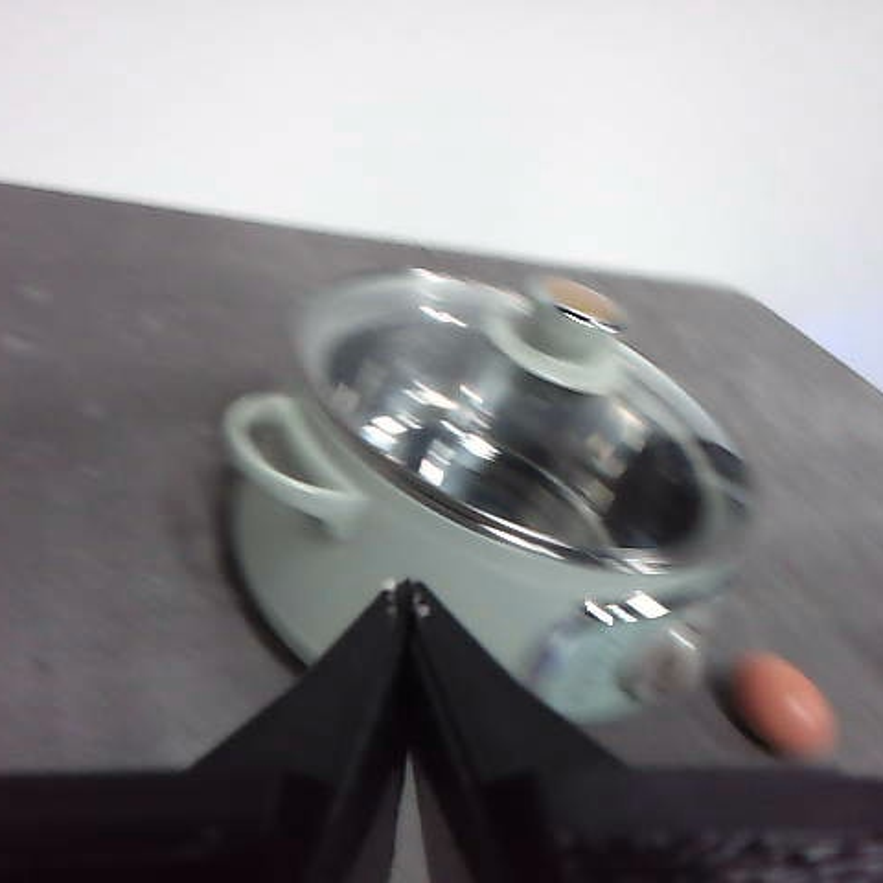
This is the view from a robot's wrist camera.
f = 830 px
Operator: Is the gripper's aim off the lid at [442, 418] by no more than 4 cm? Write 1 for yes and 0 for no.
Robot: 0
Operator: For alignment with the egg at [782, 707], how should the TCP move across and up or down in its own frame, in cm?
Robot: right: 20.6 cm; down: 22.4 cm
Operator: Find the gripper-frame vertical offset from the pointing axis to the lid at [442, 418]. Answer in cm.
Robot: down: 9.2 cm
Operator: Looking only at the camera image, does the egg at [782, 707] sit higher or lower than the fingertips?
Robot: lower
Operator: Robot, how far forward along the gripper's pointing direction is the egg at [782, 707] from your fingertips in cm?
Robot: about 26.4 cm
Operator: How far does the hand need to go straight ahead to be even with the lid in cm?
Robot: about 36.4 cm
